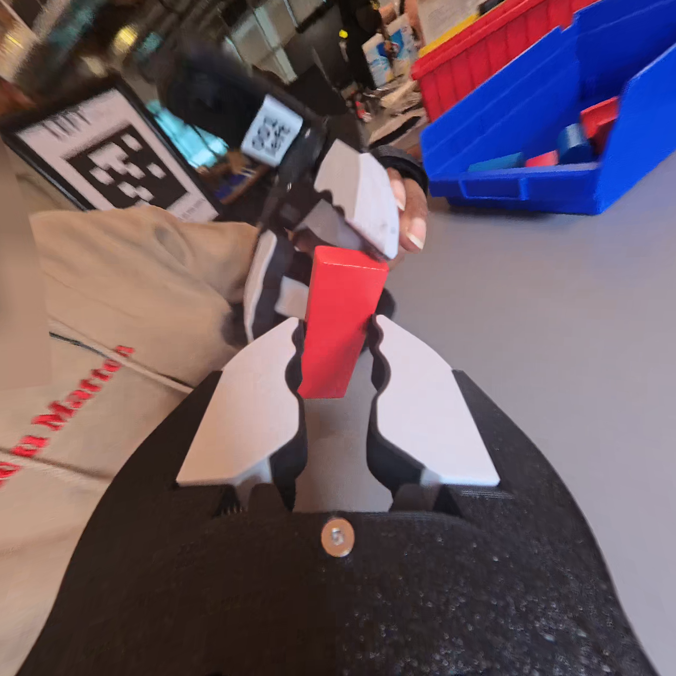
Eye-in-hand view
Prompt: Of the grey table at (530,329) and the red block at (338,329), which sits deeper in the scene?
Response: The grey table

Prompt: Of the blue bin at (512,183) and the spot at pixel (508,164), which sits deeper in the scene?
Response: The spot at pixel (508,164)

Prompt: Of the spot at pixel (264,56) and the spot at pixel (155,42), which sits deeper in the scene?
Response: The spot at pixel (264,56)

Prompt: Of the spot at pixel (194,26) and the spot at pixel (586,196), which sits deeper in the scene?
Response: The spot at pixel (194,26)

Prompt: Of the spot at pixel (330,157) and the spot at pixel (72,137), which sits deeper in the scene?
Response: The spot at pixel (72,137)

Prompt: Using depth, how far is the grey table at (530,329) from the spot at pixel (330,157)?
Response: 7.4 inches

